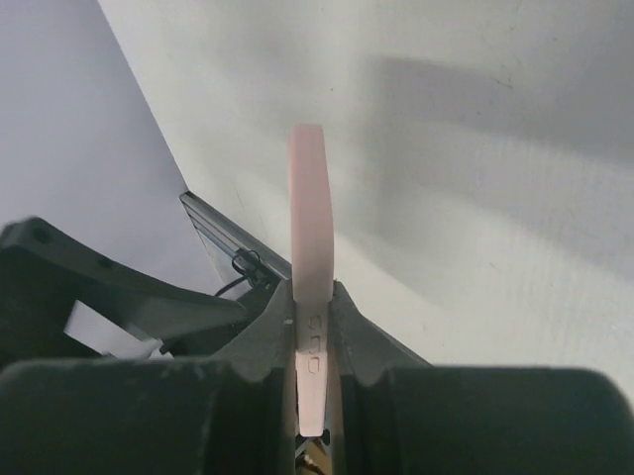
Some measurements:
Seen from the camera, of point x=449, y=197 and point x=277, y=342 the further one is point x=449, y=197.
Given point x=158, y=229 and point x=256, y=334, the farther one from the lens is point x=158, y=229.
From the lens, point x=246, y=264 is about 54.0cm away.
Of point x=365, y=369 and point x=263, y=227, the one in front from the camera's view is point x=365, y=369.
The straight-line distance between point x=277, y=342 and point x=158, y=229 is 69.2cm.
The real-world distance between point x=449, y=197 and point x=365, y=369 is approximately 14.6cm.
